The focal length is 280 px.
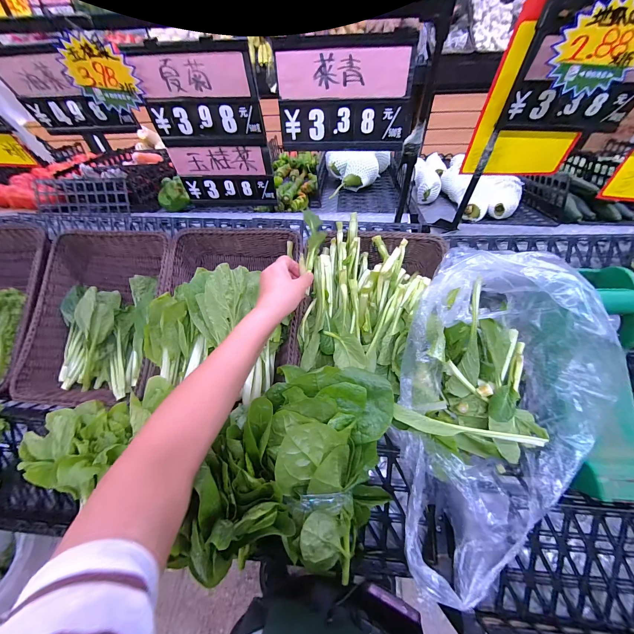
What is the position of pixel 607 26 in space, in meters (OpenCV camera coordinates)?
(0.428, -0.428, 0.420)

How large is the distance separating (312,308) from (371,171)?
668 mm

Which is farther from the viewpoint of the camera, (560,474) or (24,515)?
(24,515)

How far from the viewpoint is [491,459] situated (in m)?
0.469

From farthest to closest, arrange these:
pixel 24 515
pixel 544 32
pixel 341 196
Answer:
pixel 341 196 → pixel 24 515 → pixel 544 32

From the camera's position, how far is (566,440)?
416 mm

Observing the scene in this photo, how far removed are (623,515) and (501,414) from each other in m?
0.214

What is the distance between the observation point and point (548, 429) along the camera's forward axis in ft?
1.420

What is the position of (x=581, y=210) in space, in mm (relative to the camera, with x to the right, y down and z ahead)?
(712, -286, 768)

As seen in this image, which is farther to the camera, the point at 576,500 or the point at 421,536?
the point at 421,536

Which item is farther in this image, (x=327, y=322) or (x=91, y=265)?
(x=91, y=265)

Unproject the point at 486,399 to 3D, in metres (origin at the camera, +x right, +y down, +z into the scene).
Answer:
(0.274, 0.133, 0.461)

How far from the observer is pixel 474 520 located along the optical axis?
1.374 ft

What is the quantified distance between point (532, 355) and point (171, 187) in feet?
3.268

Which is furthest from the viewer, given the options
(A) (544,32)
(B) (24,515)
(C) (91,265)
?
(C) (91,265)

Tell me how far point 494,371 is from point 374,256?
32.7 cm

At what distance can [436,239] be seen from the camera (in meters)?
0.581

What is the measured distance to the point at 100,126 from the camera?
61.9cm

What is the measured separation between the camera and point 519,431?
0.444 metres

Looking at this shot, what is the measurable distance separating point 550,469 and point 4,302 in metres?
1.049

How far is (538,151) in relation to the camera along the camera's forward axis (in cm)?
60.8

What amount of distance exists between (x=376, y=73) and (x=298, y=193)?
0.466m

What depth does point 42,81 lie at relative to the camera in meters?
0.539
